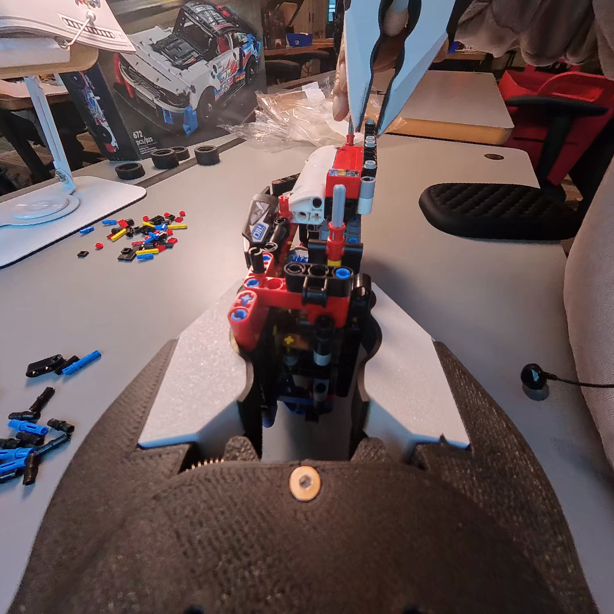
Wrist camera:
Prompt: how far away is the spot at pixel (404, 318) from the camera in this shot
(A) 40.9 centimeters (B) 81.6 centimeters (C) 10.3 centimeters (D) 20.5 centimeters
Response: (C)

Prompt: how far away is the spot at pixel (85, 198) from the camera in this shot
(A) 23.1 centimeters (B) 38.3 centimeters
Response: (B)

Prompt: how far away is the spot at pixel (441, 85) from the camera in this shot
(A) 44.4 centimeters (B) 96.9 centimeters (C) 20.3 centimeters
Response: (B)

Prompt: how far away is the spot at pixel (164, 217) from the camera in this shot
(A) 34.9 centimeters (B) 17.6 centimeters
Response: (A)

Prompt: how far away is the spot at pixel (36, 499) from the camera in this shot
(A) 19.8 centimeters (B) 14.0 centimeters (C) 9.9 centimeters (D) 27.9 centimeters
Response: (B)

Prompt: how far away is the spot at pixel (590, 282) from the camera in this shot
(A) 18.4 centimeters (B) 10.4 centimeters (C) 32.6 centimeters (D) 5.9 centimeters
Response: (A)

